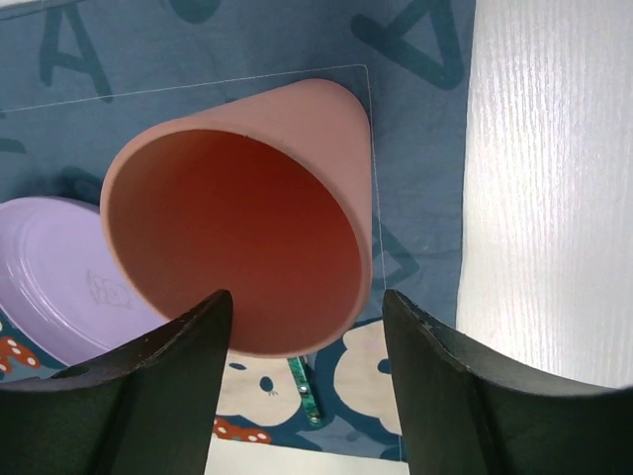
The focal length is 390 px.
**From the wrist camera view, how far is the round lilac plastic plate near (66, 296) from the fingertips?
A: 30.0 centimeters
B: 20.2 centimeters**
A

